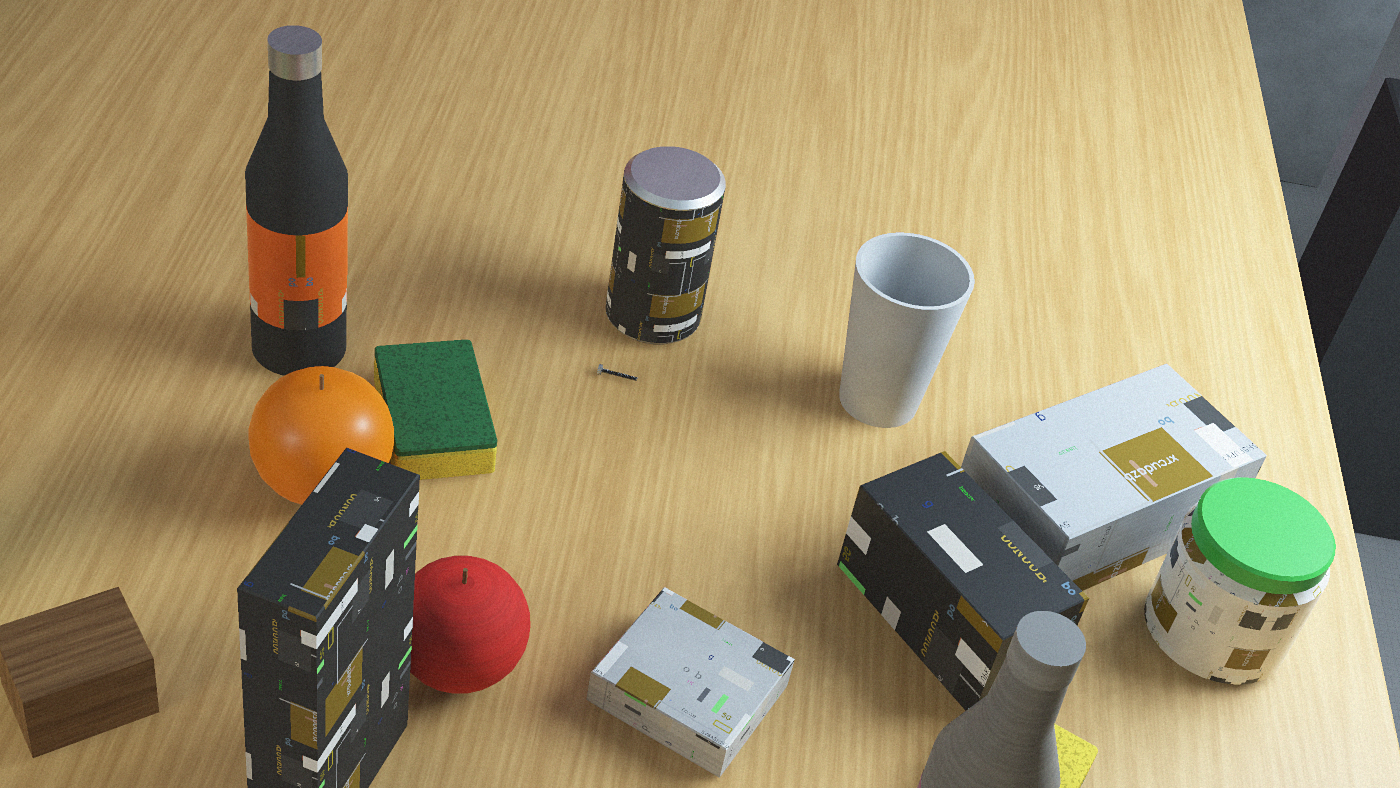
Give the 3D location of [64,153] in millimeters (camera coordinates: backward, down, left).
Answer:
(-1275, -171, 451)

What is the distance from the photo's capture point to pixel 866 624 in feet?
3.474

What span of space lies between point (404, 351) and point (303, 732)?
36.2cm

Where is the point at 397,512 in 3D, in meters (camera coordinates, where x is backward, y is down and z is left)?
(-0.818, 0.054, 0.138)

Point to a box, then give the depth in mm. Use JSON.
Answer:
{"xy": [1110, 471], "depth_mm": 1090}

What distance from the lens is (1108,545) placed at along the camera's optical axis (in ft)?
3.540

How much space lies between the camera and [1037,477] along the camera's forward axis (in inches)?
42.39

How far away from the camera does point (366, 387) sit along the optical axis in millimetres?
1046

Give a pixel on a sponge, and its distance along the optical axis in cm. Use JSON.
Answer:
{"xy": [436, 408], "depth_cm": 109.9}

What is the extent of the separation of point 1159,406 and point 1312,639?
0.557ft

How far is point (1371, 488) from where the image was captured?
232.4 centimetres

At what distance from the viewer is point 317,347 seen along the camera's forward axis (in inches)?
44.56

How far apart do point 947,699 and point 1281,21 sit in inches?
81.06

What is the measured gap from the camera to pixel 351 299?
1205 millimetres

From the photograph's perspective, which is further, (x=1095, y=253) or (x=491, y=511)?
(x=1095, y=253)

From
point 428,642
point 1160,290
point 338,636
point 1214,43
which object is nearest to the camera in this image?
point 338,636

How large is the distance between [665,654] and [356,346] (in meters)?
0.326

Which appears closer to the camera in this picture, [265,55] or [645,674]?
[645,674]

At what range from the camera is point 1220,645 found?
1.037 meters
